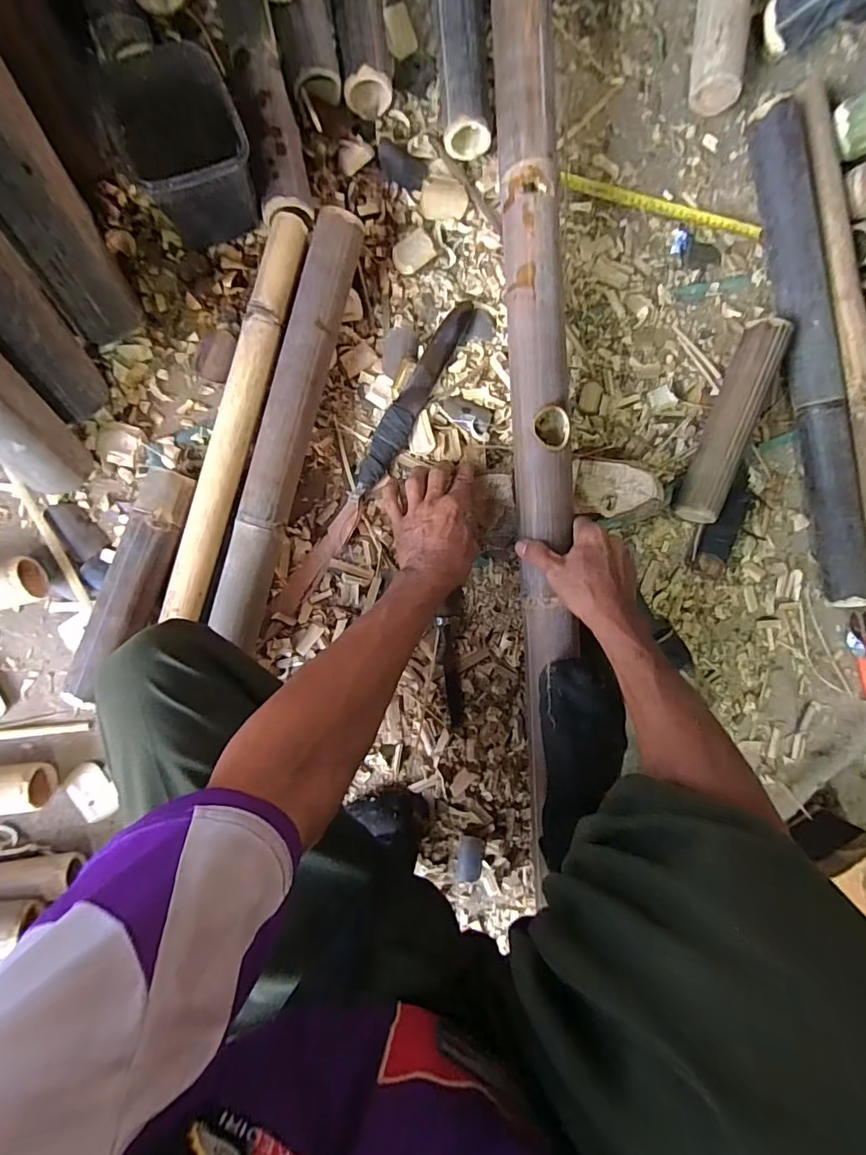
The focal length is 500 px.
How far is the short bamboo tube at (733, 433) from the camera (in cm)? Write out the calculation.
Opposite edges: (774, 317), (690, 522)
Actual span ≈ 29.3 cm
Apparent span = √((774 - 690)² + (522 - 317)²) = 222 px
Distance = focal length × actual span / apparent span = 500 × 29.3 / 222 = 66.0 cm
